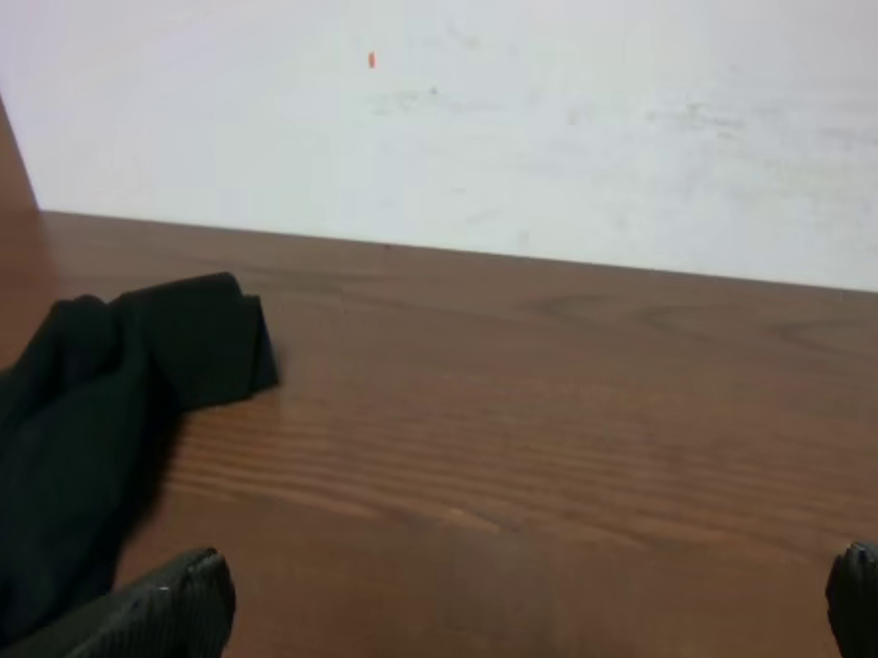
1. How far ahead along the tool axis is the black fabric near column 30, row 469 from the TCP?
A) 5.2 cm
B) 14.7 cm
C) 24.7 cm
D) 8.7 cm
B) 14.7 cm
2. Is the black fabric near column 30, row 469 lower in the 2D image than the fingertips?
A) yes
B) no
B) no
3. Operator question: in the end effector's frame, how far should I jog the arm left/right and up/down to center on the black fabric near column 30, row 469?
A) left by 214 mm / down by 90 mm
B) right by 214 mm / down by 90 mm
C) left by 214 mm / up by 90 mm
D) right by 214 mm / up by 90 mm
A) left by 214 mm / down by 90 mm
